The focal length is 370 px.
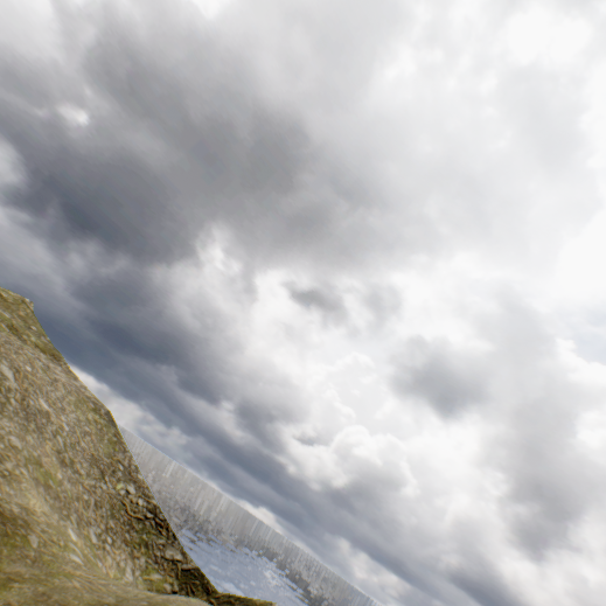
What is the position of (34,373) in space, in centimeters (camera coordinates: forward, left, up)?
(3649, 2570, -668)

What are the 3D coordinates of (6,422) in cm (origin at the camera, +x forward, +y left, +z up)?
(2705, 2094, -839)

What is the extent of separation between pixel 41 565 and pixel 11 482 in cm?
718

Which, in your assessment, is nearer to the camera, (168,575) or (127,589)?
(127,589)

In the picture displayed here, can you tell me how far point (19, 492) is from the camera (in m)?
22.4

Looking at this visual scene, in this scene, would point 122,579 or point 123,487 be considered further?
point 123,487

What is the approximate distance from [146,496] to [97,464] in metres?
6.69

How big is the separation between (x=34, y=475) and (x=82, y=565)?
927cm

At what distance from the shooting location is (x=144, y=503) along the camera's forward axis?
4002 centimetres

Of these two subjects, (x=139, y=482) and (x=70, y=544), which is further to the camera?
(x=139, y=482)

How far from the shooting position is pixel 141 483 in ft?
139

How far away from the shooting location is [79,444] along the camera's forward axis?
3736cm

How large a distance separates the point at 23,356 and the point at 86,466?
12274 mm

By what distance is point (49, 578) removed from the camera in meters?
16.5

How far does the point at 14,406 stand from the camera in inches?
1166

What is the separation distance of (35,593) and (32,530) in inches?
229

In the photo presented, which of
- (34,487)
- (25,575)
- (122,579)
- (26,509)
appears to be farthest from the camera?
(122,579)

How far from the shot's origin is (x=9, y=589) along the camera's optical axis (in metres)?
14.9

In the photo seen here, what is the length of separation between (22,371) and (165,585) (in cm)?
2270

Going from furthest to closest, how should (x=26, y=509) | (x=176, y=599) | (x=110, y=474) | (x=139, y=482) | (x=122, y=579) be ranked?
(x=139, y=482)
(x=110, y=474)
(x=122, y=579)
(x=26, y=509)
(x=176, y=599)

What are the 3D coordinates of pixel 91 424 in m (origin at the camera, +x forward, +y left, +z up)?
(42.93, 23.78, -13.65)

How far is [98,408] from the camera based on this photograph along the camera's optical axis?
47712mm

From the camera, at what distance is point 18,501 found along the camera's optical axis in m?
21.5
